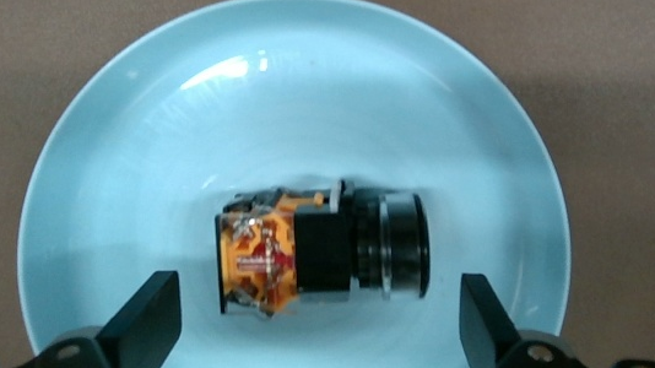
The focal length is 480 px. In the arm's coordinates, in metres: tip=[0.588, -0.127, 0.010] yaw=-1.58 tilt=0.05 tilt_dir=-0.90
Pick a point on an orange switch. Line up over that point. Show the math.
Orange switch: at (323, 250)
Going straight down, the gripper lands at: (320, 300)
Error right in the image ~ 0.002 m
Error up in the image ~ 0.022 m
Image right, in the arm's axes = (cos(yaw), sin(yaw)) = (cos(-1.58), sin(-1.58)) = (-0.009, -1.000)
Image up, in the arm's axes = (-sin(yaw), cos(yaw)) = (1.000, -0.009)
Move = error right * image right + error up * image up = 0.002 * (-0.009, -1.000) + 0.022 * (1.000, -0.009) = (0.022, -0.002) m
New position = tip + move = (0.588, -0.127) + (0.022, -0.002) = (0.610, -0.129) m
Length of the move = sqrt(0.022**2 + (-0.002)**2) = 0.022 m
Lined up before the move (within 0.02 m)? 0.022 >= 0.02, so no
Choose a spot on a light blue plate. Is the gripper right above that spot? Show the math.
Light blue plate: at (297, 66)
Going straight down, the gripper lands at: (320, 300)
Error right in the image ~ -0.007 m
Error up in the image ~ 0.081 m
Image right, in the arm's axes = (cos(yaw), sin(yaw)) = (cos(-1.58), sin(-1.58)) = (-0.009, -1.000)
Image up, in the arm's axes = (-sin(yaw), cos(yaw)) = (1.000, -0.009)
Move = error right * image right + error up * image up = -0.007 * (-0.009, -1.000) + 0.081 * (1.000, -0.009) = (0.081, 0.006) m
New position = tip + move = (0.588, -0.127) + (0.081, 0.006) = (0.669, -0.121) m
Length of the move = sqrt(0.081**2 + 0.006**2) = 0.081 m
Lined up (within 0.02 m)? 0.081 >= 0.02, so no
